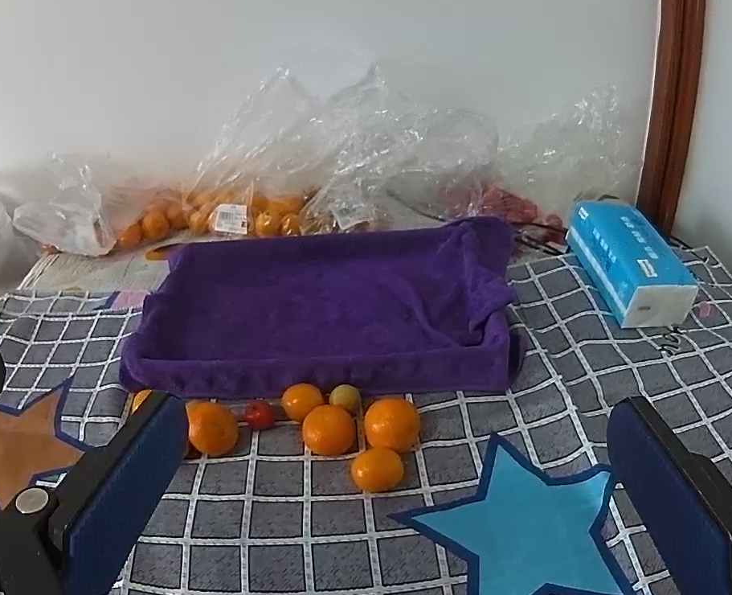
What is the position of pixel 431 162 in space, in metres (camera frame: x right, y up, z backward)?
(0.074, 0.155, -0.549)

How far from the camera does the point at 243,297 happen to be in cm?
52.8

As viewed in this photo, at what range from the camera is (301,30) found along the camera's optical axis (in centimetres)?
58.9

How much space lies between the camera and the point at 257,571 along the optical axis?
28.3 centimetres

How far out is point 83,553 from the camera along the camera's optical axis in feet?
0.212

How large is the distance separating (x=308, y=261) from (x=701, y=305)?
45.9 centimetres

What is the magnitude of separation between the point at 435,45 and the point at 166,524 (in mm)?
628

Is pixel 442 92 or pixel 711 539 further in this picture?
pixel 442 92

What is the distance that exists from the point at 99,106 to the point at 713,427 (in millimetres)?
859

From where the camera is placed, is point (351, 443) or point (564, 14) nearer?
point (351, 443)

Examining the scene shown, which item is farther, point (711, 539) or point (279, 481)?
point (279, 481)

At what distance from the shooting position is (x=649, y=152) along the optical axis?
0.669 metres

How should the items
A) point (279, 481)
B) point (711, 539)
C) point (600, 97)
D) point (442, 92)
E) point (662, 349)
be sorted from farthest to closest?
point (442, 92) > point (600, 97) > point (662, 349) > point (279, 481) > point (711, 539)

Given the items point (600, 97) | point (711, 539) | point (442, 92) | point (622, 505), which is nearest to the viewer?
point (711, 539)

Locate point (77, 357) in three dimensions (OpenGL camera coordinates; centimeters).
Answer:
(-30.7, -6.9, -46.1)

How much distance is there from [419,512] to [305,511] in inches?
3.07

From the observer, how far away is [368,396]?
41.2 cm

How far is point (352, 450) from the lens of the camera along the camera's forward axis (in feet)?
1.215

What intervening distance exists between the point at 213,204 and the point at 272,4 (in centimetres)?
28.4

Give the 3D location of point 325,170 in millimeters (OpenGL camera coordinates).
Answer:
(-53, 164, -626)

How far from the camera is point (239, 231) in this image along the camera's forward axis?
24.63 inches

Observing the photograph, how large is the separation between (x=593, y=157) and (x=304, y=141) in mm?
386

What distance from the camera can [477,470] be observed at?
1.136 ft
